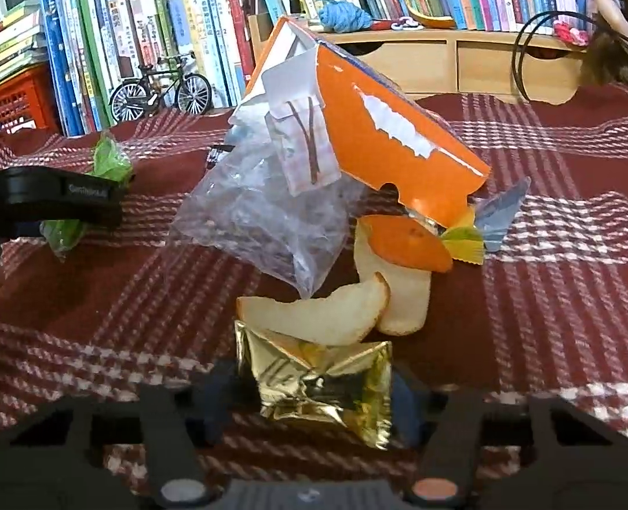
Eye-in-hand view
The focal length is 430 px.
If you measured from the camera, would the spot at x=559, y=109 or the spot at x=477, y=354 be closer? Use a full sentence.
Of the spot at x=477, y=354 and the spot at x=559, y=109, the one nearer the lens is the spot at x=477, y=354.
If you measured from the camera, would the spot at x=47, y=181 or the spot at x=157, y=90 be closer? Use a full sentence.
Of the spot at x=157, y=90 and the spot at x=47, y=181, the one nearer the lens is the spot at x=47, y=181.
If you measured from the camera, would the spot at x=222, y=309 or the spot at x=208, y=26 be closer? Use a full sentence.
Of the spot at x=208, y=26 and the spot at x=222, y=309, the one nearer the lens is the spot at x=222, y=309.
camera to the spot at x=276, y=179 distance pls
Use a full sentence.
The distance from the camera to the spot at x=276, y=179 is 20.9 centimeters.
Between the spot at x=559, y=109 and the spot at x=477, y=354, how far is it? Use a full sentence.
The actual distance between the spot at x=477, y=354 and the spot at x=559, y=109 is close to 38.0 centimeters.
